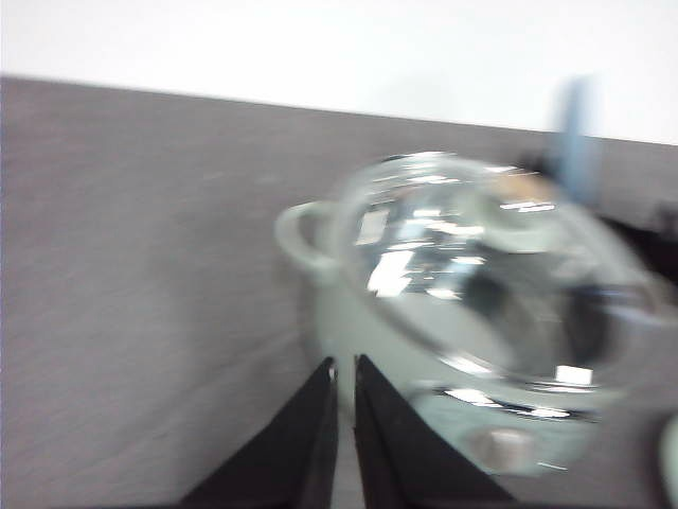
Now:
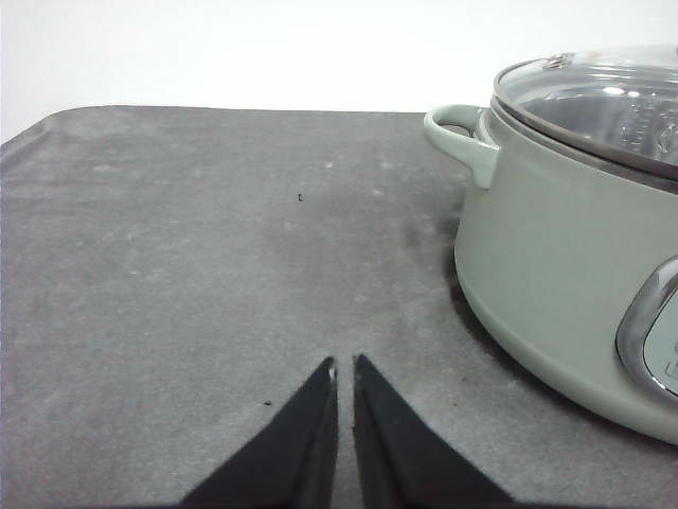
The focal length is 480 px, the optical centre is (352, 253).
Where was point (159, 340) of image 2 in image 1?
[68, 378]
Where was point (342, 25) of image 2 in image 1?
[228, 21]
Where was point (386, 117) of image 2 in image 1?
[268, 111]
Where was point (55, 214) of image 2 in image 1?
out of view
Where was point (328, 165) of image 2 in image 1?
[212, 176]
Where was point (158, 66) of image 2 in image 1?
[31, 40]
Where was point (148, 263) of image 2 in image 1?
[47, 295]
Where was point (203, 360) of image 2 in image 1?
[108, 394]
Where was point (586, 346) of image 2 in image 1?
hidden
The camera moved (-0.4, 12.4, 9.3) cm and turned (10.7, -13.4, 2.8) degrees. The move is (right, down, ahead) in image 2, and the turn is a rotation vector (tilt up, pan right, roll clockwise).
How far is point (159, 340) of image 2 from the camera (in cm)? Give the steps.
Match in image 1: (68, 378)
Lens distortion: small
With the camera's turn undone = (68, 378) rotated by (-10.7, 13.4, -2.8) degrees = (198, 472)
Disparity in y = 472 - 340 = 132 px
Pixels from centre = 472 - 253 = 219 px
Depth = (focal length × move down - pixels from centre × move ahead) / disparity = (480 × 12.4 - 219 × 9.3) / 132 = (5952 - 2036.7) / 132 = 3915.3 / 132 = 29.7 cm
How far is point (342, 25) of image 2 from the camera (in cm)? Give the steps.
Match in image 1: (228, 21)
Lens distortion: small
With the camera's turn undone = (228, 21) rotated by (-10.7, 13.4, -2.8) degrees = (339, 132)
Disparity in y = 132 - 25 = 107 px
Pixels from centre = 132 - 253 = -121 px
Depth = (focal length × move down - pixels from centre × move ahead) / disparity = (480 × 12.4 - (-121) × 9.3) / 107 = (5952 - (-1125.3)) / 107 = 7077.3 / 107 = 66.1 cm
